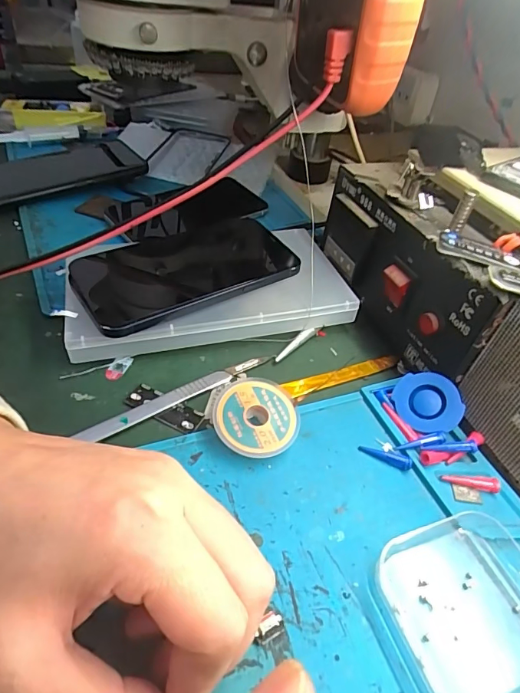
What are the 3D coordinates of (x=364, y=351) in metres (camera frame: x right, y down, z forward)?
(0.071, 0.003, 0.297)

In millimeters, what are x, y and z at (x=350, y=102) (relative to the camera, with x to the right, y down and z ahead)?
(50, -136, 241)

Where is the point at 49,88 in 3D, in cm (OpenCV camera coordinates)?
(-27.0, -33.1, 55.8)

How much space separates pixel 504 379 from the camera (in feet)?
0.761

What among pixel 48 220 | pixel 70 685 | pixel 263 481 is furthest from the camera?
pixel 48 220

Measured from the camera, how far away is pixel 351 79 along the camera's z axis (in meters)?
0.231

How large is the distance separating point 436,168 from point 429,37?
0.421 metres

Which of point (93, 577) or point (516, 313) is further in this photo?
point (516, 313)

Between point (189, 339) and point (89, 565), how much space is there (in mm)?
165

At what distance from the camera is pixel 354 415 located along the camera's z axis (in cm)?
25.6

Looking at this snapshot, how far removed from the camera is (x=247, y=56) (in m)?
0.332

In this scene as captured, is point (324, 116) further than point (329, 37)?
Yes

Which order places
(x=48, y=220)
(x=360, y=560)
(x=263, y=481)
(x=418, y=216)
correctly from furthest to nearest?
1. (x=48, y=220)
2. (x=418, y=216)
3. (x=263, y=481)
4. (x=360, y=560)

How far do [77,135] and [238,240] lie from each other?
231 millimetres

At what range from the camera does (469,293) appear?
8.77 inches

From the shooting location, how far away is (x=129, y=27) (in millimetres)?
291

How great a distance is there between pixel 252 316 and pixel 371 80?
146mm

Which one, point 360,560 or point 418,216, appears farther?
point 418,216

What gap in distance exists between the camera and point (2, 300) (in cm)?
30.1

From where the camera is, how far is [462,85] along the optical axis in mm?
530

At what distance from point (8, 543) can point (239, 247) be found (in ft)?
1.249

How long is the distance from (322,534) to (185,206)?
304 millimetres

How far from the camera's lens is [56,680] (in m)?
0.119
